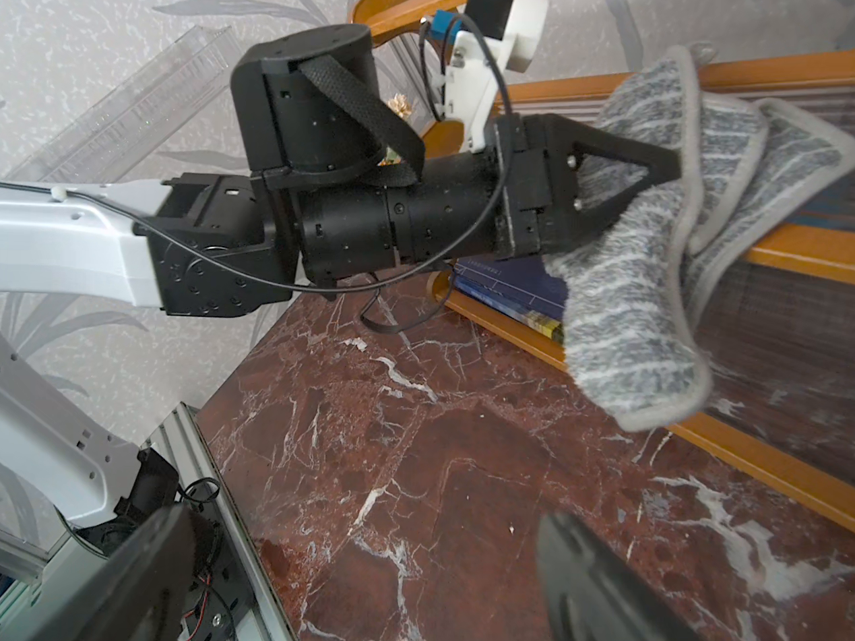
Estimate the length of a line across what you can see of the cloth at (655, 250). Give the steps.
Physical size ≈ 16.0 cm
Edge pixels: (574, 378), (751, 103)
Apparent size = √((751 − 574)² + (378 − 103)²) = 327 px
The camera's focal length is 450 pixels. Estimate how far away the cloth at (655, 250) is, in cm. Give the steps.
Distance from the camera = focal length × physical size ÷ apparent size = 450 × 16.0 ÷ 327 = 22.0 cm
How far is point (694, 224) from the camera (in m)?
0.233
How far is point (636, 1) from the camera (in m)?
0.567
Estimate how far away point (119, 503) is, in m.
0.402
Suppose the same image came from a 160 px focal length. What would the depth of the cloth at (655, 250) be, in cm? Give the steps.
Distance from the camera = focal length × physical size ÷ apparent size = 160 × 16.0 ÷ 327 = 7.8 cm
